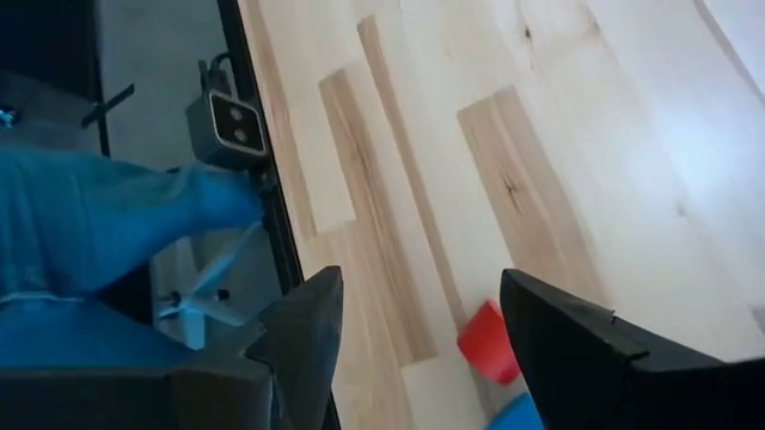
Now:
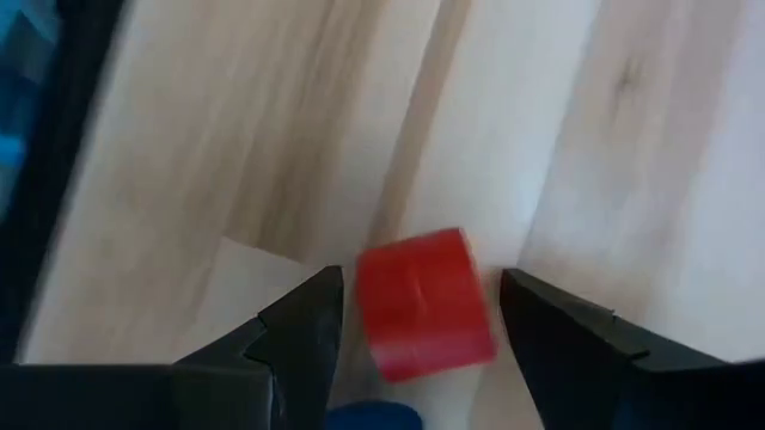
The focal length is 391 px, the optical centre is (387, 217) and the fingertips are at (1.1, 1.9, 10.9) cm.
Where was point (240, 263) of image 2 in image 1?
[414, 374]
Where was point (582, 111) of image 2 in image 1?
[502, 214]
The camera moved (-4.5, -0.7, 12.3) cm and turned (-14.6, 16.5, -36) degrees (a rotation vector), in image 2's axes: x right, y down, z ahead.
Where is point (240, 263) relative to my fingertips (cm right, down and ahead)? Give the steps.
Match in image 1: (414, 374)
Lens distortion: small, but the parallax is too slight for a reliable depth
Depth ~ 12.0 cm
Right of the camera = (x - centre x) * depth / focal length = (240 - 387) * 12.0 / 391 = -4.5 cm
Down from the camera = (y - centre y) * depth / focal length = (263 - 217) * 12.0 / 391 = 1.4 cm
Offset = (right, down, depth) - fingertips = (-4.5, 1.4, 12.0) - (1.1, 1.9, 10.9) = (-5.6, -0.5, 1.1) cm
Would closing now pinch that exact spot? no
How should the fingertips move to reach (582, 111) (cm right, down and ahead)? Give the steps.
Match in image 1: (502, 214)
Lens distortion: small
Without the rotation = (502, 214) rotated by (14.6, -16.5, 36) degrees = (404, 154)
Parallax in x = 404 - 582 = -178 px
Pixels from centre = 404 - 387 = 17 px
Depth = (focal length * move right - pixels from centre * move ahead) / parallax = (391 * (-4.5) - 17 * 12.3) / (-178) = (-1759.5 - 209.1) / (-178) = -1968.6 / (-178) = 11.1 cm
Right of the camera = (x - centre x) * depth / focal length = (582 - 387) * 11.1 / 391 = 5.5 cm
Down from the camera = (y - centre y) * depth / focal length = (111 - 217) * 11.1 / 391 = -3.0 cm
Offset = (right, down, depth) - fingertips = (5.5, -3.0, 11.1) - (1.1, 1.9, 10.9) = (4.4, -4.9, 0.2) cm
Would closing now pinch that exact spot? no
